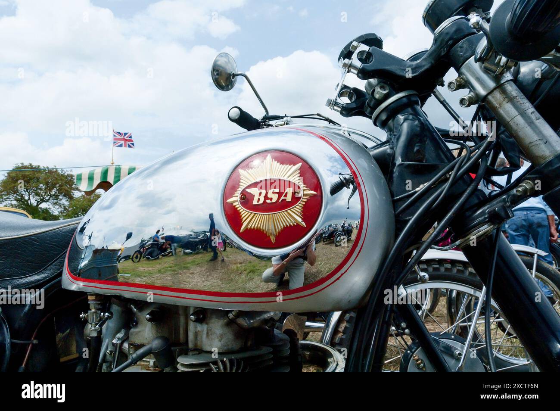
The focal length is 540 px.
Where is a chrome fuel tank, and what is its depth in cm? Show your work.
Location: (246, 221)
Endpoints: (69, 248), (390, 205)
Size in pixels = √((390 - 69)² + (248 - 205)²) = 324 px
Physical size ≈ 50.7 cm
Distance from the camera = focal length · physical size / size in pixels = 540 · 50.7 / 324 = 84.5 cm
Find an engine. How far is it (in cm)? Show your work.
Location: (199, 339)
Endpoints: (84, 330), (342, 357)
Size in pixels = √((342 - 84)² + (357 - 330)²) = 259 px
Physical size ≈ 46.1 cm
Distance from the camera = focal length · physical size / size in pixels = 540 · 46.1 / 259 = 96.1 cm
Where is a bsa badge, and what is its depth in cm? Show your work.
Location: (272, 199)
Endpoints: (233, 228), (312, 170)
Size in pixels = √((312 - 233)² + (228 - 170)²) = 98 px
Physical size ≈ 15.0 cm
Distance from the camera = focal length · physical size / size in pixels = 540 · 15.0 / 98 = 82.7 cm
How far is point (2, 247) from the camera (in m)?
1.168
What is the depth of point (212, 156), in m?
0.894
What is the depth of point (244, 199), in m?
0.838
